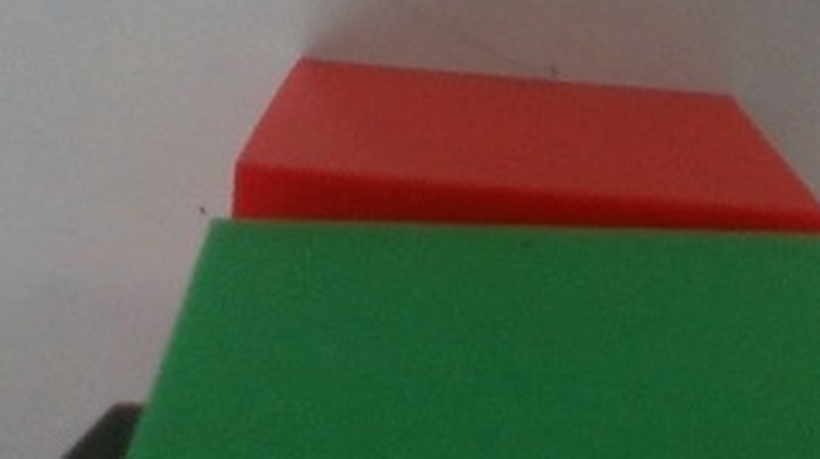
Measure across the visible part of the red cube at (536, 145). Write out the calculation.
True span ≈ 5.3 cm
Endpoints: (248, 138), (779, 152)
Span in the image = √((779 − 248)² + (152 − 138)²) = 531 px
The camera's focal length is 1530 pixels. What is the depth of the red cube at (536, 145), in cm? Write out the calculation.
Depth = focal length × true span / span in the image = 1530 × 5.3 / 531 = 15.3 cm
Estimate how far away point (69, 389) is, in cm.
17.9
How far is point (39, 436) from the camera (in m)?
0.180
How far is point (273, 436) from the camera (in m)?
0.089
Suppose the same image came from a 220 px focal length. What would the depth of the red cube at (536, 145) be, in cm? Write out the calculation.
Depth = focal length × true span / span in the image = 220 × 5.3 / 531 = 2.2 cm
